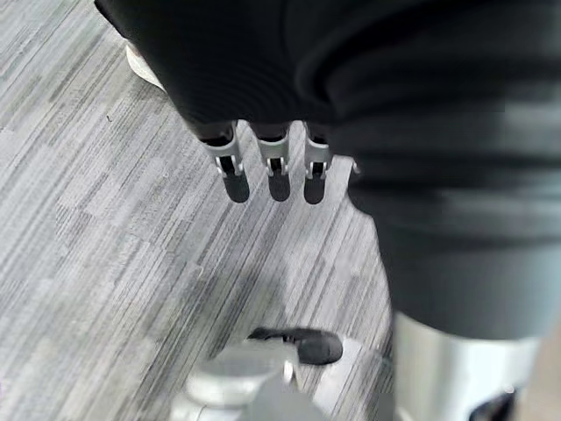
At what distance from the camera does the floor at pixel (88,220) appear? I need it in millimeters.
544

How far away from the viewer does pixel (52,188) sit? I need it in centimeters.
55

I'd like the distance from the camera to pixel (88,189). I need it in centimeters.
56

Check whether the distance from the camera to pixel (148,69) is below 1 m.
yes

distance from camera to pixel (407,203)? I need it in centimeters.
6

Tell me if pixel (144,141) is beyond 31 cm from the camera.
yes

